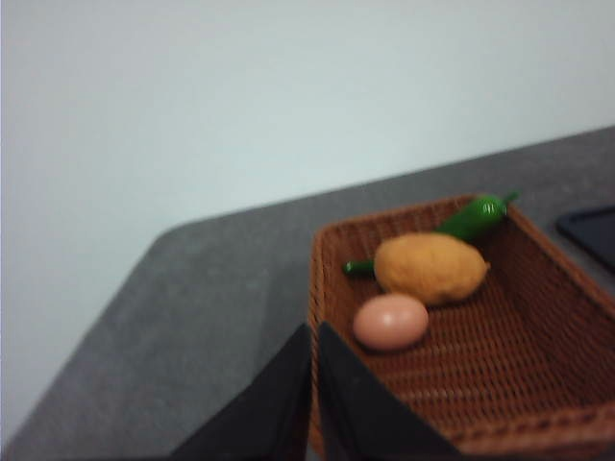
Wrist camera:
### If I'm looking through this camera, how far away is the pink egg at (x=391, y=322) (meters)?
0.331 m

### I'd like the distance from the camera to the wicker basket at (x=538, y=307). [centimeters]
33.3 cm

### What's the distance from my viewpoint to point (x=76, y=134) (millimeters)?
699 mm

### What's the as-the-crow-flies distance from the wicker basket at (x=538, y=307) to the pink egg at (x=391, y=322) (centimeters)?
11.2 cm

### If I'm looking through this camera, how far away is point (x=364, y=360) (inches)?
13.4 in

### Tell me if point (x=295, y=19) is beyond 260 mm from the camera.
yes

